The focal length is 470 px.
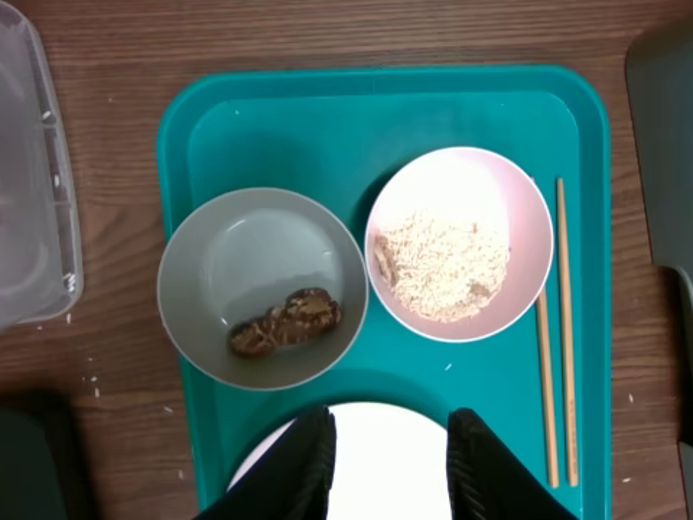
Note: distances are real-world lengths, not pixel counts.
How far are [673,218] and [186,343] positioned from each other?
0.338 meters

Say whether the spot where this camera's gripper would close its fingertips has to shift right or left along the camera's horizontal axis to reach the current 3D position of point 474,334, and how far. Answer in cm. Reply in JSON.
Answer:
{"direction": "right", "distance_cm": 7.3}

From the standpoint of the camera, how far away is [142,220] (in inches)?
12.59

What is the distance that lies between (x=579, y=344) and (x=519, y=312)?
0.303 feet

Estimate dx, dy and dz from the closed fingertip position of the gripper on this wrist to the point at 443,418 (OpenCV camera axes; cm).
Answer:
(6.5, 8.4, 24.9)

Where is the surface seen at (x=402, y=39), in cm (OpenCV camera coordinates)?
(3.8, -15.0, 31.6)

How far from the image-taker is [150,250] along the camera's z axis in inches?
12.68

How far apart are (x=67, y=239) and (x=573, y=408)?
374 mm

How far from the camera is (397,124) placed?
1.052 ft

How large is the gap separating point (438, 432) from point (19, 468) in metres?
0.271

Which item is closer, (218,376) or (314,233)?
(218,376)

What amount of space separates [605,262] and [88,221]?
13.97 inches

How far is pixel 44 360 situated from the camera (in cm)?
32.6

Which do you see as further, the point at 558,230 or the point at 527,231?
the point at 558,230

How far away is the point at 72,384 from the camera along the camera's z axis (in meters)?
0.329

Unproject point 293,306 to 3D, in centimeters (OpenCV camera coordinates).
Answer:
(-3.3, 3.0, 30.5)

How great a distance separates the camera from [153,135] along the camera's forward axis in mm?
314

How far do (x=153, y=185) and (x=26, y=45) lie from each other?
0.106 metres

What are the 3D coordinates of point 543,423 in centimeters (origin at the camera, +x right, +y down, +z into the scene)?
(15.4, 12.8, 35.0)

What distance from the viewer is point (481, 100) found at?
32.1 centimetres

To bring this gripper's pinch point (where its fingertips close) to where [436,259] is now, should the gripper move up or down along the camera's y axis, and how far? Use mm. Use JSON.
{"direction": "up", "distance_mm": 35}

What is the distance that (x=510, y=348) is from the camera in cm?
34.2

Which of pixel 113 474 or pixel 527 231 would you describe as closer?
pixel 527 231

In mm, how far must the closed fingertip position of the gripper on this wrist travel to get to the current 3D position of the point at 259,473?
35

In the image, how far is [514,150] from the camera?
32.6cm
